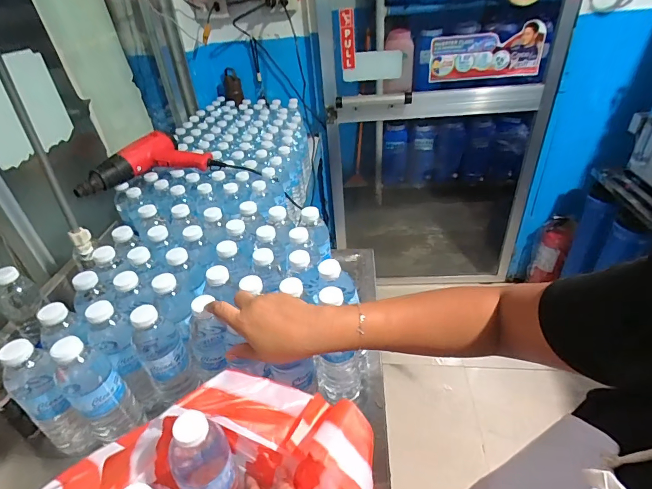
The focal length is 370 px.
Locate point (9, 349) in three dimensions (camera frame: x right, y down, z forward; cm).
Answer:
(-37.4, 12.5, 43.5)

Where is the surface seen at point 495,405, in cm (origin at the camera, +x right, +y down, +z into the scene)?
(61.5, 58.5, 133.3)

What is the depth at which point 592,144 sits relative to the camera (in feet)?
5.211

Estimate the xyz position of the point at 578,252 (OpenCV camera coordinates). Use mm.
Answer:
(1090, 33, 1587)

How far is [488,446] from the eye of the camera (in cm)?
131.2

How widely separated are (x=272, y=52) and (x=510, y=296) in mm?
1333

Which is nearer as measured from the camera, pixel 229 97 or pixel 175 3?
pixel 175 3

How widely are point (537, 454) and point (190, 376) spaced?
1.491ft

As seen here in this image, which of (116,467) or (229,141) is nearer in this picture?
(116,467)

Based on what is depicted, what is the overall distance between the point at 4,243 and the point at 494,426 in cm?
150.4

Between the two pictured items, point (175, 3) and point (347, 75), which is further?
point (347, 75)

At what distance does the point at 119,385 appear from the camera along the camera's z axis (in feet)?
1.594

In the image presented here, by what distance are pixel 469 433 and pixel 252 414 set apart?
1.218 m

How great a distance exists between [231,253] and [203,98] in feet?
3.475

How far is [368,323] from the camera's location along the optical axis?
1.319 feet

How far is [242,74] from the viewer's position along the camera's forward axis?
4.771 feet

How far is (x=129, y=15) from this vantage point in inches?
48.96

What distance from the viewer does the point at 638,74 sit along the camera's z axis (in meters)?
1.426

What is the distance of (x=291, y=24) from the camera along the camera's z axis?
128.5cm

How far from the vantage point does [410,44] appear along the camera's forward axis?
2118 mm

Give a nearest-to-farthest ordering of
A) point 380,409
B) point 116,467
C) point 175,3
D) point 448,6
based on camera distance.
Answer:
point 116,467, point 380,409, point 175,3, point 448,6

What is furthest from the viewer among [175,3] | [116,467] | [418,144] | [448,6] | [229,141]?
[418,144]

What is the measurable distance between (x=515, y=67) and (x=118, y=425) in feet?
5.267
